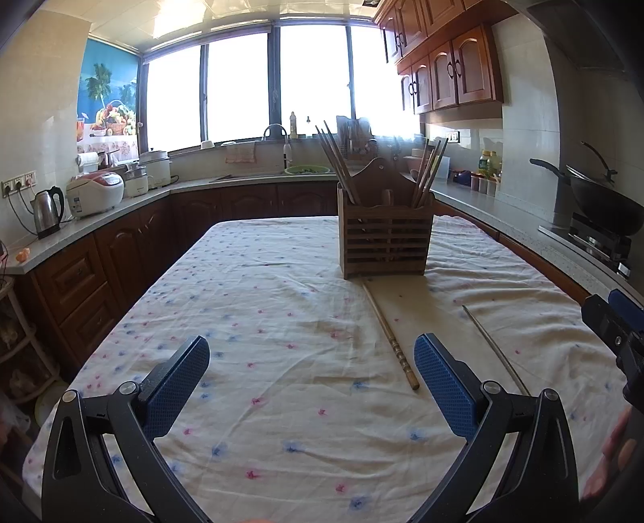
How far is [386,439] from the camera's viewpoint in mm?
150

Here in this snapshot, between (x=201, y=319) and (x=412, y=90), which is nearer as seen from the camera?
(x=201, y=319)

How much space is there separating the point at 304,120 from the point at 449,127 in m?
1.15

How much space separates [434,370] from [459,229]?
655 millimetres

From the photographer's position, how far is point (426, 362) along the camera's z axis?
9.2cm

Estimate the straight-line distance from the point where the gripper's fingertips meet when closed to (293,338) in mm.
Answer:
143

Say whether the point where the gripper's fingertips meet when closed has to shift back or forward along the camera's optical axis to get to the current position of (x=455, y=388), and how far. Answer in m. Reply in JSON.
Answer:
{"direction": "back", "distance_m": 0.064}

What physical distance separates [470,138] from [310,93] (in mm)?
1319

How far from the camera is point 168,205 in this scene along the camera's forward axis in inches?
53.55

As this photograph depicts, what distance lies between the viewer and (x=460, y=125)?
130.1cm

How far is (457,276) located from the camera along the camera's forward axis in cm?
37.4

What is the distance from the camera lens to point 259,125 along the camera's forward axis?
185.9 cm

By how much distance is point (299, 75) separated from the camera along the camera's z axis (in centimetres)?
167.3

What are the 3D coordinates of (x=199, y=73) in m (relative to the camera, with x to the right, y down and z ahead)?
(-1.003, -1.726, 1.590)

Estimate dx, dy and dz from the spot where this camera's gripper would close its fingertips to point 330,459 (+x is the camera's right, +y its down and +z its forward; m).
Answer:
(0.015, 0.106, 0.008)

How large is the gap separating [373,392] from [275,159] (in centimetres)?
186.8

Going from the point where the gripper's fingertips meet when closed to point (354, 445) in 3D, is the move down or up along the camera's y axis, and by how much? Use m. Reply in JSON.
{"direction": "down", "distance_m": 0.100}

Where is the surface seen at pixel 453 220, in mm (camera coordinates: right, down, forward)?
(436, -134, 658)

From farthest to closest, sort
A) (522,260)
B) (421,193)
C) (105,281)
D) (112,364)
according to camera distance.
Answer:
(105,281) → (522,260) → (421,193) → (112,364)

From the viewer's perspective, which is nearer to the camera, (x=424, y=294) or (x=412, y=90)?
(x=424, y=294)

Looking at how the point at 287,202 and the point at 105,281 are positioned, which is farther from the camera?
the point at 287,202

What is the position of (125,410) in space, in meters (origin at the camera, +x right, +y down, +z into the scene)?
(-0.053, 0.042, 0.047)

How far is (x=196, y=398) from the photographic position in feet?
0.60

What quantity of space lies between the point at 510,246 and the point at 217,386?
2.262 feet

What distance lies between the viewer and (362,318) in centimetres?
29.2

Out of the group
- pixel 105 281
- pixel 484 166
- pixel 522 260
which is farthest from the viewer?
pixel 484 166

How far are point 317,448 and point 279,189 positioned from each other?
1377mm
